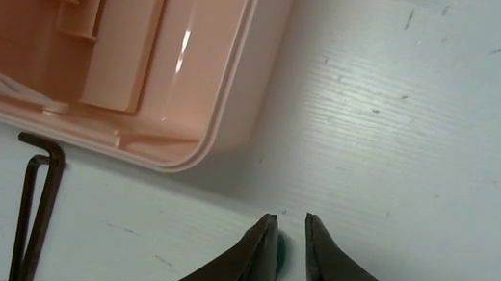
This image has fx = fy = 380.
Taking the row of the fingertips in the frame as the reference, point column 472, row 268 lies below it.
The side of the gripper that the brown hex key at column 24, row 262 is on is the left.
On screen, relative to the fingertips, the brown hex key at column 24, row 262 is lower.
